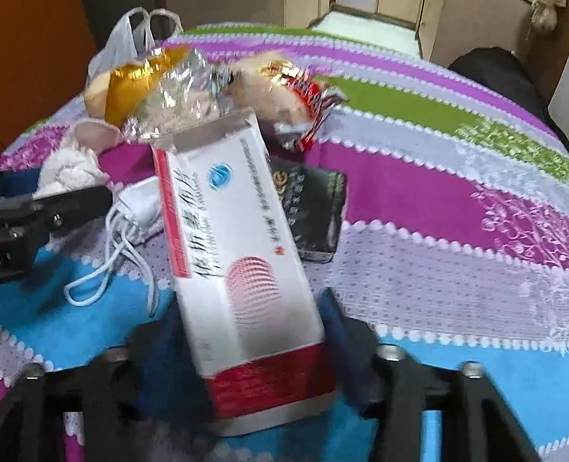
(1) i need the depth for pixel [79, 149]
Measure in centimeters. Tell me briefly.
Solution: Relative to the camera, pixel [79, 149] sits at a depth of 14.8 cm.
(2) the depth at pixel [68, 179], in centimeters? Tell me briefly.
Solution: From where the picture was taken, pixel [68, 179] is about 13.4 cm away.
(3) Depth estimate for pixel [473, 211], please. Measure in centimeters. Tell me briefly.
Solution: Pixel [473, 211] has a depth from the camera of 16.9 cm.
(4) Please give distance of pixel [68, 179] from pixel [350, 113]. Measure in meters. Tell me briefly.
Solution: Pixel [68, 179] and pixel [350, 113] sit about 0.209 m from each other.
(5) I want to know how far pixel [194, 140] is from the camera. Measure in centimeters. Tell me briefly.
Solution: Pixel [194, 140] lies at roughly 13.2 cm from the camera.
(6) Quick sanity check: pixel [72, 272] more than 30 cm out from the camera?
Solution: No
